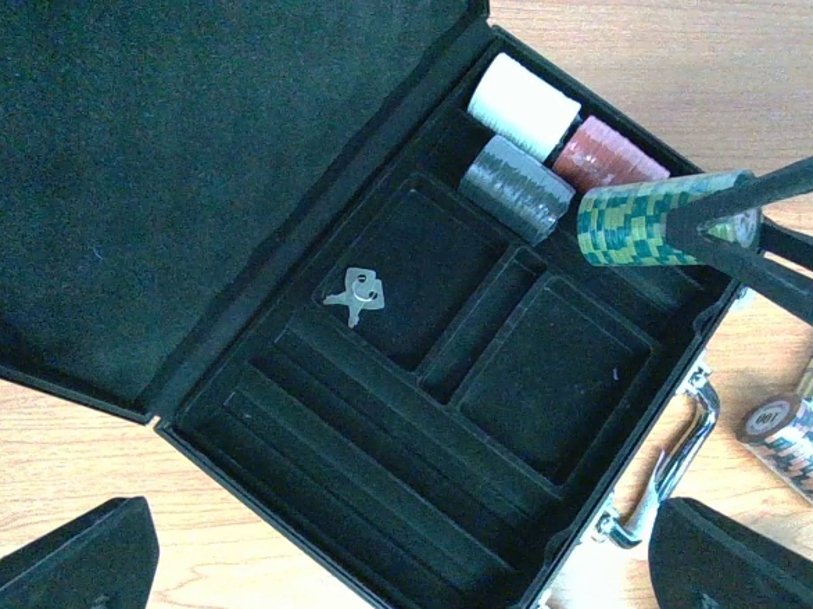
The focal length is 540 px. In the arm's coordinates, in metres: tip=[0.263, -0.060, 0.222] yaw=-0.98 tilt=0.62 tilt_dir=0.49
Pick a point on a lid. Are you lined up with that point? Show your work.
Lid: pixel (143, 142)
Spot straight below the gripper: (377, 469)
Offset right in the image ≈ -0.087 m
Offset up in the image ≈ 0.120 m
Image right, in the arm's axes = (cos(yaw), sin(yaw)) = (cos(-0.98), sin(-0.98)) = (0.557, -0.830)
Image up, in the arm's axes = (-sin(yaw), cos(yaw)) = (0.830, 0.557)
Move = offset right · image right + offset up · image up = -0.087 · (0.557, -0.830) + 0.120 · (0.830, 0.557) = (0.051, 0.139) m
Target = tip + move = (0.263, -0.060) + (0.051, 0.139) = (0.314, 0.079) m
Distance to move = √(0.051² + 0.139²) = 0.148 m
Lined up (within 0.02 m)? 0.148 ≥ 0.02, so no
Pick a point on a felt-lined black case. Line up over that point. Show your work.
Felt-lined black case: pixel (183, 167)
Spot straight below the gripper: (377, 469)
Offset right in the image ≈ -0.079 m
Offset up in the image ≈ 0.121 m
Image right, in the arm's axes = (cos(yaw), sin(yaw)) = (cos(-0.98), sin(-0.98)) = (0.557, -0.830)
Image up, in the arm's axes = (-sin(yaw), cos(yaw)) = (0.830, 0.557)
Move = offset right · image right + offset up · image up = -0.079 · (0.557, -0.830) + 0.121 · (0.830, 0.557) = (0.056, 0.133) m
Target = tip + move = (0.263, -0.060) + (0.056, 0.133) = (0.319, 0.073) m
Distance to move = √(0.056² + 0.133²) = 0.144 m
Lined up before the move (within 0.02 m)? 0.144 ≥ 0.02, so no
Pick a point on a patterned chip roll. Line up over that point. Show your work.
Patterned chip roll: pixel (784, 430)
Spot straight below the gripper: (377, 469)
Offset right in the image ≈ 0.214 m
Offset up in the image ≈ 0.018 m
Image right, in the arm's axes = (cos(yaw), sin(yaw)) = (cos(-0.98), sin(-0.98)) = (0.557, -0.830)
Image up, in the arm's axes = (-sin(yaw), cos(yaw)) = (0.830, 0.557)
Move = offset right · image right + offset up · image up = 0.214 · (0.557, -0.830) + 0.018 · (0.830, 0.557) = (0.134, -0.168) m
Target = tip + move = (0.263, -0.060) + (0.134, -0.168) = (0.397, -0.228) m
Distance to move = √(0.134² + (-0.168)²) = 0.215 m
Lined up before the move (within 0.02 m)? 0.215 ≥ 0.02, so no
